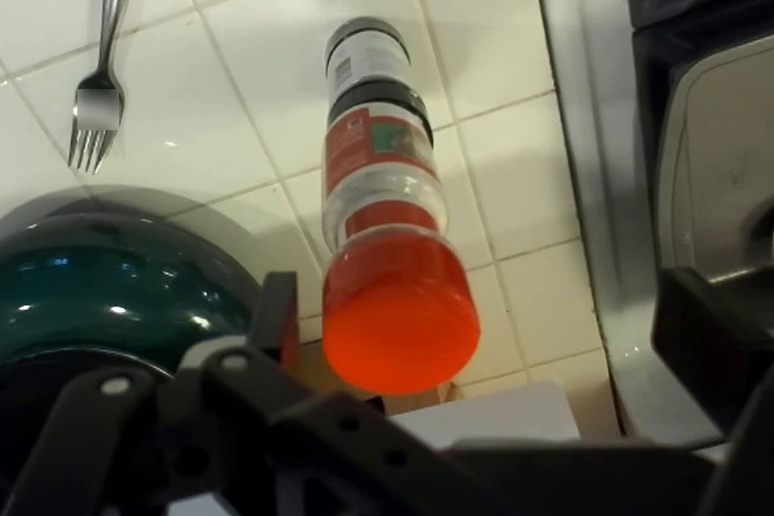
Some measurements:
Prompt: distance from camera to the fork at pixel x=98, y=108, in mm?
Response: 360 mm

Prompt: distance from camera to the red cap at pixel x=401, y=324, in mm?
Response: 185 mm

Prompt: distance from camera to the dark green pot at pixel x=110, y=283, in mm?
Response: 357 mm

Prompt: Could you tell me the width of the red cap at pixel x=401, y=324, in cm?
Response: 4.2 cm

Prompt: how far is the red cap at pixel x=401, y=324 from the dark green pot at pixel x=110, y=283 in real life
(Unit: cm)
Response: 22.5 cm

